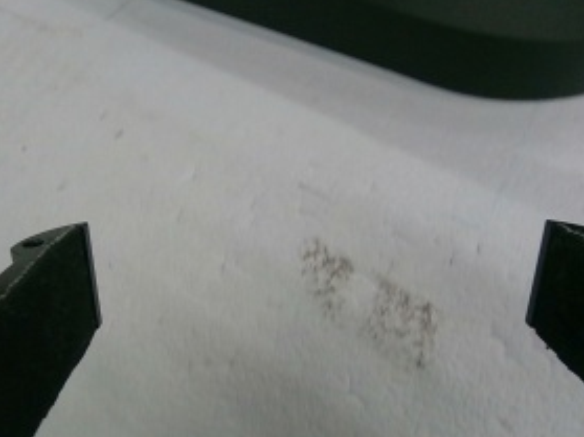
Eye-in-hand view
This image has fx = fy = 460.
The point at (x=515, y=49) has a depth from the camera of 6.5 inches.
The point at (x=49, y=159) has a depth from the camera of 7.5 inches.
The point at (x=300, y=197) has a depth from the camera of 6.8 inches.
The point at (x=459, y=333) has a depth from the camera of 5.7 inches.
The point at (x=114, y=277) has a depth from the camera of 6.4 inches.
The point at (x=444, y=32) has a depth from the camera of 6.7 inches.
